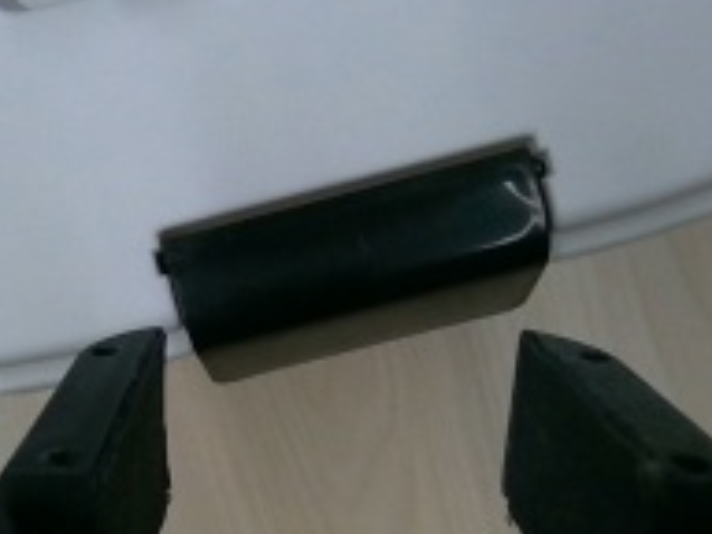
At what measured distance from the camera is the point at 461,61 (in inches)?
5.86

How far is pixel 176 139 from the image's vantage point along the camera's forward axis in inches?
5.62

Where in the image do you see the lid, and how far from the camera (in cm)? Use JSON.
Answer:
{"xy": [309, 90], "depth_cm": 14.6}

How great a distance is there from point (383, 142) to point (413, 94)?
1.0 centimetres

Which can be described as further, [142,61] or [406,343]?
[406,343]

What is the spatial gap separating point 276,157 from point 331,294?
1.03 inches

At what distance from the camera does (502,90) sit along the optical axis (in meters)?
0.15

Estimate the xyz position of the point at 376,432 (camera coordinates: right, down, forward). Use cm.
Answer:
(0.7, 6.0, 29.0)

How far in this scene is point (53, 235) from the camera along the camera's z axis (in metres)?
0.14

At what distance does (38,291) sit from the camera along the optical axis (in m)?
0.14

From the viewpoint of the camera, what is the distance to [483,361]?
0.971ft

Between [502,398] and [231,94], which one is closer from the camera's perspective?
[231,94]

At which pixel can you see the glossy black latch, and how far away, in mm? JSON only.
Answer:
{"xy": [357, 257], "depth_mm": 144}

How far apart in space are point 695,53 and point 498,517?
19.0cm

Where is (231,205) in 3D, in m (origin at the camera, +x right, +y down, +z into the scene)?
(-0.022, -0.011, 0.143)

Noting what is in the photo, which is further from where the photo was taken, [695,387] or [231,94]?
[695,387]

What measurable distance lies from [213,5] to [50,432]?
0.307 feet

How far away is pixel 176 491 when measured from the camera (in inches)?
11.04

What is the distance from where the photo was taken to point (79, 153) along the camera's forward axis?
141 mm
